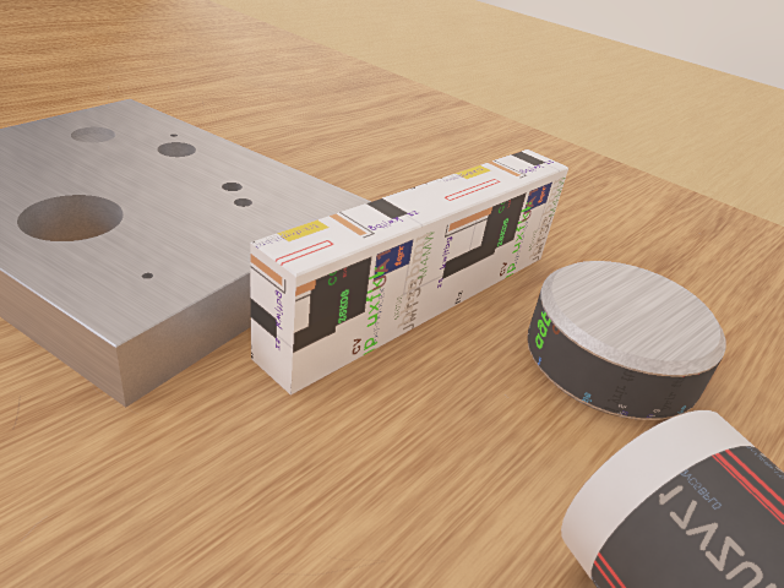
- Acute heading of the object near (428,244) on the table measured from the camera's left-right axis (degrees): 45
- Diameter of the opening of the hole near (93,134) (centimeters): 2.5
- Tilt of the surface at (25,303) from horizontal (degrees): 90
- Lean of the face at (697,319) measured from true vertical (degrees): 90
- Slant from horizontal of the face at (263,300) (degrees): 90
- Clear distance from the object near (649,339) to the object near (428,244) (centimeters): 3.5
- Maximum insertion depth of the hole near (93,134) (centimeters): 0.4
